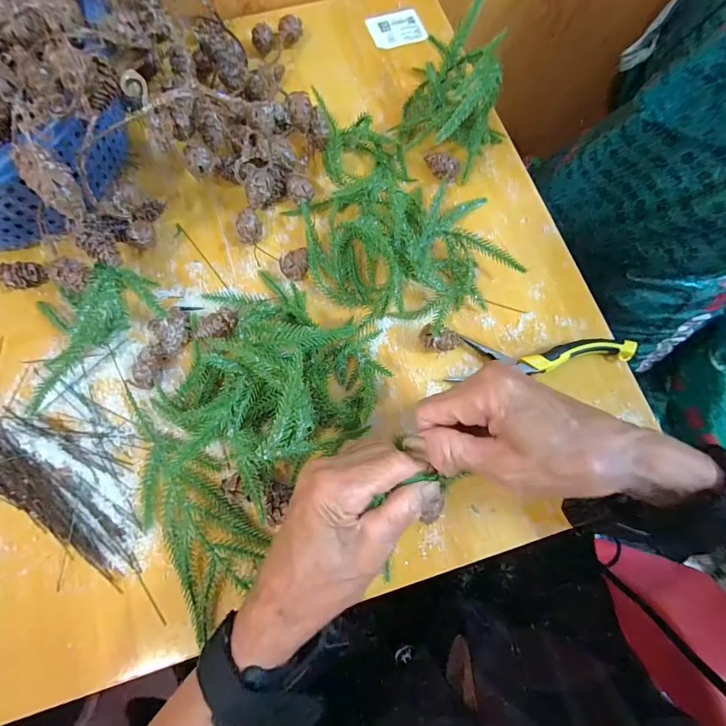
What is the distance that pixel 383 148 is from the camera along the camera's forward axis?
1.268ft

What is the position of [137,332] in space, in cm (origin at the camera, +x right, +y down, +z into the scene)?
(-19.2, -2.6, 33.7)

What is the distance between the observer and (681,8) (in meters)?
0.554

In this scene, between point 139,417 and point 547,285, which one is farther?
point 547,285

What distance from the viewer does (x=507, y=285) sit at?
354mm

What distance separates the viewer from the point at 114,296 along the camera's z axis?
301 mm

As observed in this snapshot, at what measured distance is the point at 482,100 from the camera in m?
0.347

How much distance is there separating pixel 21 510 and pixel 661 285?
70.1cm

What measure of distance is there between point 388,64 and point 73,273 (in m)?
0.378

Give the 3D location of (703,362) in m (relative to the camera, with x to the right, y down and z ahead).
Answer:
(0.486, -0.001, 0.567)

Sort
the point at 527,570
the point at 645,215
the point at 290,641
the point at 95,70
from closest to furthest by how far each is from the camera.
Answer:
the point at 290,641, the point at 95,70, the point at 527,570, the point at 645,215

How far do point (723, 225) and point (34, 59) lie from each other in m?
0.588

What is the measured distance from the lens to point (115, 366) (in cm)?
32.2

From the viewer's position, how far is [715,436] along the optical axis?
56.2 cm

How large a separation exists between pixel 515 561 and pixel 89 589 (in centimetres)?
34.0

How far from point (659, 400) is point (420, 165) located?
534 mm

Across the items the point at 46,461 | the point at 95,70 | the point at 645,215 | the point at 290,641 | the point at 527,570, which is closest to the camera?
the point at 290,641

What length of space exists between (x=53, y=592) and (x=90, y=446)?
0.102 meters

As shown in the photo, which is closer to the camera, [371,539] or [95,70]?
[371,539]

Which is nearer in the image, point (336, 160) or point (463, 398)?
point (463, 398)

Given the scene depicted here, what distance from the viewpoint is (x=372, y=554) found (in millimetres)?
209

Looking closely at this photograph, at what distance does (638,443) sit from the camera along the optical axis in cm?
19.4

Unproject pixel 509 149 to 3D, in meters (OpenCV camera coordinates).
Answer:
(0.147, -0.214, 0.399)
